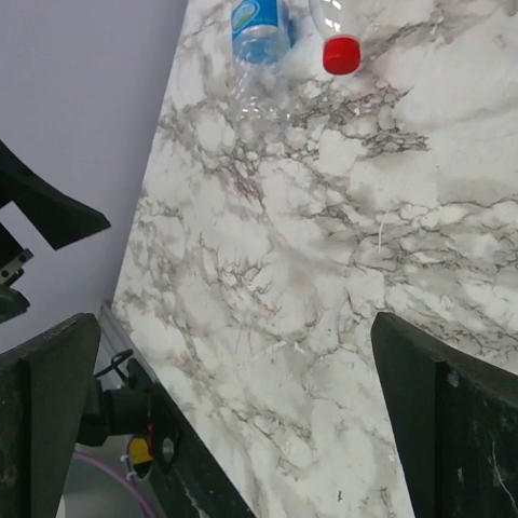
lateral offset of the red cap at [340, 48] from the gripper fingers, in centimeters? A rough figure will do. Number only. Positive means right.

8

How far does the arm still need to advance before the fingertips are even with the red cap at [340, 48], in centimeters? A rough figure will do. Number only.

30

